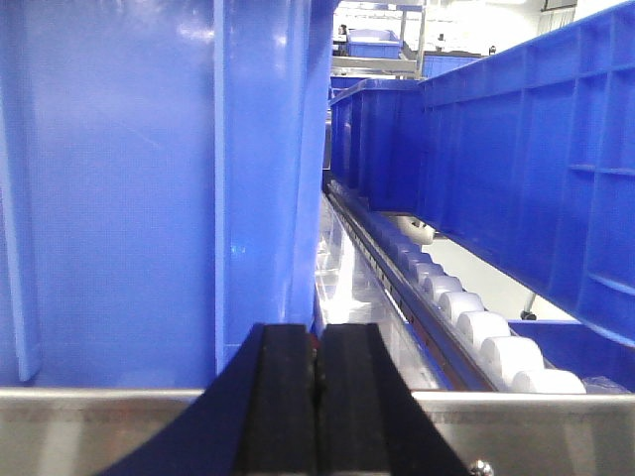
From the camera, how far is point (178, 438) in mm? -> Approximately 71 millimetres.
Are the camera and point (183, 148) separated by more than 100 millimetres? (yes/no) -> Yes.
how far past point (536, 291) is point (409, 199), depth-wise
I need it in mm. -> Approximately 263 millimetres.
